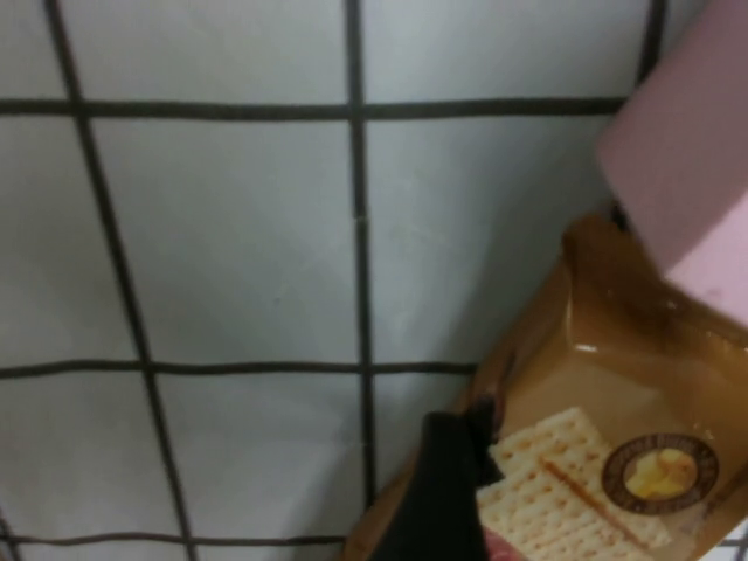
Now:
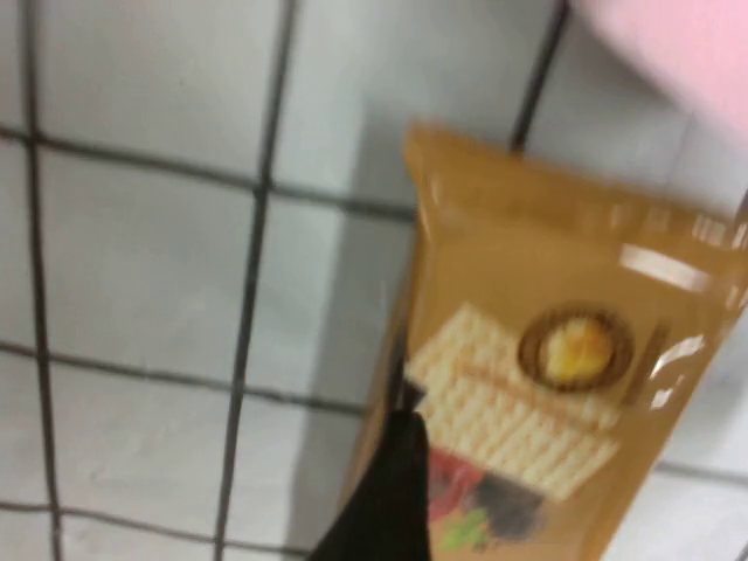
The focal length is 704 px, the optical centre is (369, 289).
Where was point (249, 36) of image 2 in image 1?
[327, 246]
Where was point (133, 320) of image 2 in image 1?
[253, 493]
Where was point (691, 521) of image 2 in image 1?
out of view
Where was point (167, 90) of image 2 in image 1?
[257, 302]
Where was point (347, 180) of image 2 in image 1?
[439, 346]
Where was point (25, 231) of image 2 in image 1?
[142, 437]
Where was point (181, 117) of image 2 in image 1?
[273, 321]
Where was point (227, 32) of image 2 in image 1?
[306, 245]
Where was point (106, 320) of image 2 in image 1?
[228, 497]
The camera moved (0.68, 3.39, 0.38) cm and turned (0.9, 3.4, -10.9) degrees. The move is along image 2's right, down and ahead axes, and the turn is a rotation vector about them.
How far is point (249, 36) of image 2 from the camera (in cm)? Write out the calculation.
Same point in image 1: (327, 246)
Lens distortion: small
Corrected for the turn = (327, 246) rotated by (-0.9, -3.4, 10.9) degrees = (293, 246)
Shift in y = 246 − 36 = 210 px
Pixels from centre = 246 − 289 = -43 px
Depth = (focal length × move down − pixels from centre × move ahead) ÷ shift = (704 × 3.39 − (-43) × 0.38) ÷ 210 = (2386.56 − (-16.34)) ÷ 210 = 2402.9 ÷ 210 = 11.4 cm
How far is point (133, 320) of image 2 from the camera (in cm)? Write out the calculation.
Same point in image 1: (253, 493)
Lens distortion: small
Corrected for the turn = (253, 493) rotated by (-0.9, -3.4, 10.9) degrees = (171, 478)
Shift in y = 478 − 320 = 158 px
Pixels from centre = 478 − 289 = 189 px
Depth = (focal length × move down − pixels from centre × move ahead) ÷ shift = (704 × 3.39 − 189 × 0.38) ÷ 158 = (2386.56 − 71.82) ÷ 158 = 2314.74 ÷ 158 = 14.7 cm
